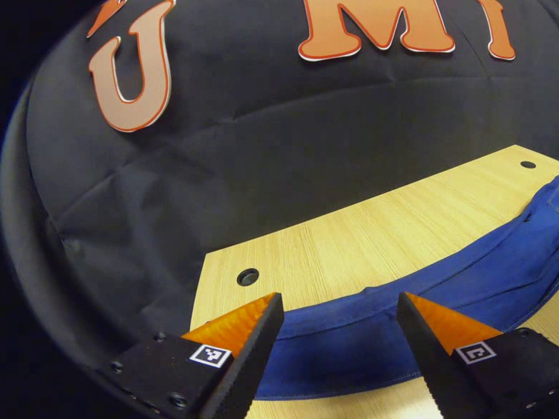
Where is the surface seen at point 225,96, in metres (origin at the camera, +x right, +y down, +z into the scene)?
(-0.117, -0.239, 0.381)

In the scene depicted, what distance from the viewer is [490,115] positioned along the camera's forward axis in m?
0.37

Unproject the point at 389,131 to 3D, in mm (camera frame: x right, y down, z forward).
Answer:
(229, -192, 423)

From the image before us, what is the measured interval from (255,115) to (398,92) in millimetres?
301

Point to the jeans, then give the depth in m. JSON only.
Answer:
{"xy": [474, 275], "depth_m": 0.221}

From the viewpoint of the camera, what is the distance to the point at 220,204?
1.682ft

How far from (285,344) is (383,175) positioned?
0.44 meters

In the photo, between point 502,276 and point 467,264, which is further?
point 467,264

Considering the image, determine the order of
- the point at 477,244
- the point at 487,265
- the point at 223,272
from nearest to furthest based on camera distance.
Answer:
the point at 487,265 < the point at 477,244 < the point at 223,272

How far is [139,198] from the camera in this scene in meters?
0.49

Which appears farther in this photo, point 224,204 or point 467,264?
point 224,204

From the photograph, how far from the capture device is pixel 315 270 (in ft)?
1.28

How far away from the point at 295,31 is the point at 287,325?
56.1 cm

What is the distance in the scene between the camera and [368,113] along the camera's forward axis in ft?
1.32

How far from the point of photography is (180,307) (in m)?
0.59

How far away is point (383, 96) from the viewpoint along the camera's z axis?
0.38 metres

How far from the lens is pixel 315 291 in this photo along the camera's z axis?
34.5 cm

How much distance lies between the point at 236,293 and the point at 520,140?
97.1 centimetres

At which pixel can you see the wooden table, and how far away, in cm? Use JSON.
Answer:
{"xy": [338, 240], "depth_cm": 44.5}
